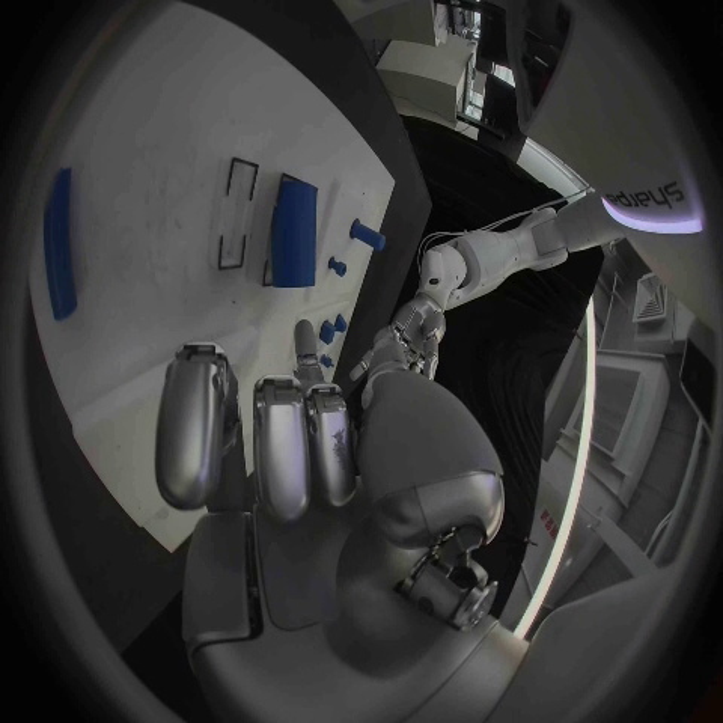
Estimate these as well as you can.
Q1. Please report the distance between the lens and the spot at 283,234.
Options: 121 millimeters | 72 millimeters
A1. 121 millimeters

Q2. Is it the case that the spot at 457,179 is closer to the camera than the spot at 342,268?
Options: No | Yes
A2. No

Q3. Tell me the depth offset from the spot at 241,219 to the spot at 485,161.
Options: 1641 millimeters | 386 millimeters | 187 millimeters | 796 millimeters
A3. 796 millimeters

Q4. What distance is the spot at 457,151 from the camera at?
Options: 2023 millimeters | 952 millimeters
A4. 952 millimeters

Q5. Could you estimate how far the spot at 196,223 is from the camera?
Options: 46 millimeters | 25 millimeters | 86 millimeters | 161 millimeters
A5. 86 millimeters

